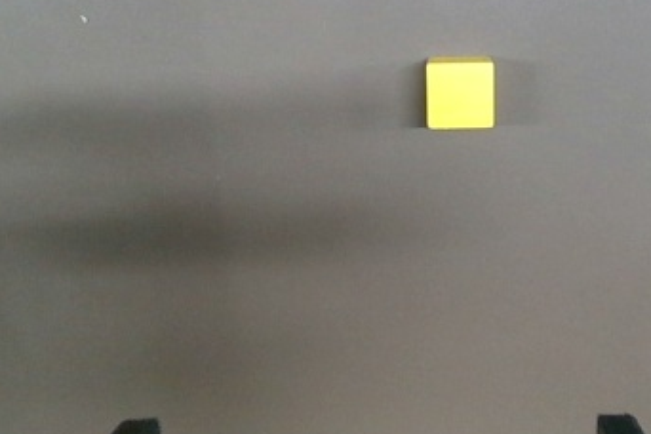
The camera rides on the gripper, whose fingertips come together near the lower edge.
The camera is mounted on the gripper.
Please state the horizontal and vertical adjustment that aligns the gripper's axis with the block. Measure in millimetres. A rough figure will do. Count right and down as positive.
[+37, -73]
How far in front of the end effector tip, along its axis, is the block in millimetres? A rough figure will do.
397
